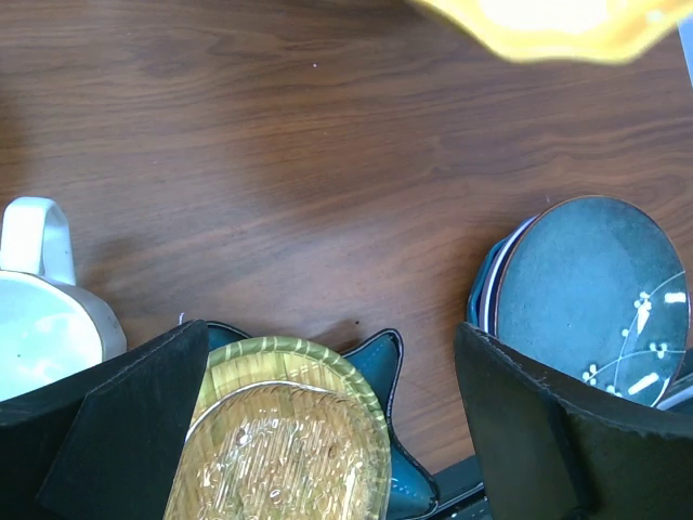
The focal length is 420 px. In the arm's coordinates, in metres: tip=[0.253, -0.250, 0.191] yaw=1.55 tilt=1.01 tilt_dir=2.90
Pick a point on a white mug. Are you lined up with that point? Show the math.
White mug: at (59, 330)
Going straight down, the gripper lands at: (260, 325)
Gap right in the picture ≈ -0.125 m
Gap up in the picture ≈ -0.004 m
Picture right, in the arm's axes = (cos(yaw), sin(yaw)) = (cos(1.55), sin(1.55)) = (0.021, 1.000)
Picture up, in the arm's axes = (-sin(yaw), cos(yaw)) = (-1.000, 0.021)
Move = gap right · picture right + gap up · picture up = -0.125 · (0.021, 1.000) + (-0.004) · (-1.000, 0.021) = (0.001, -0.125) m
Target = tip + move = (0.253, -0.250) + (0.001, -0.125) = (0.254, -0.375) m
Length of the move = √(0.001² + (-0.125)²) = 0.125 m
Lined up (within 0.02 m)? 0.125 ≥ 0.02, so no
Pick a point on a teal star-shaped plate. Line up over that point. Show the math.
Teal star-shaped plate: at (376, 358)
Going straight down, the gripper lands at: (260, 325)
Gap right in the picture ≈ 0.077 m
Gap up in the picture ≈ -0.022 m
Picture right, in the arm's axes = (cos(yaw), sin(yaw)) = (cos(1.55), sin(1.55)) = (0.021, 1.000)
Picture up, in the arm's axes = (-sin(yaw), cos(yaw)) = (-1.000, 0.021)
Move = gap right · picture right + gap up · picture up = 0.077 · (0.021, 1.000) + (-0.022) · (-1.000, 0.021) = (0.024, 0.077) m
Target = tip + move = (0.253, -0.250) + (0.024, 0.077) = (0.277, -0.173) m
Length of the move = √(0.024² + 0.077²) = 0.081 m
Lined up already (within 0.02 m)? 0.081 ≥ 0.02, so no
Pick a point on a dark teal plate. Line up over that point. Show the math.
Dark teal plate: at (592, 298)
Going straight down, the gripper lands at: (260, 325)
Gap right in the picture ≈ 0.297 m
Gap up in the picture ≈ 0.024 m
Picture right, in the arm's axes = (cos(yaw), sin(yaw)) = (cos(1.55), sin(1.55)) = (0.021, 1.000)
Picture up, in the arm's axes = (-sin(yaw), cos(yaw)) = (-1.000, 0.021)
Move = gap right · picture right + gap up · picture up = 0.297 · (0.021, 1.000) + 0.024 · (-1.000, 0.021) = (-0.018, 0.298) m
Target = tip + move = (0.253, -0.250) + (-0.018, 0.298) = (0.235, 0.048) m
Length of the move = √((-0.018)² + 0.298²) = 0.299 m
Lined up already (within 0.02 m)? 0.299 ≥ 0.02, so no
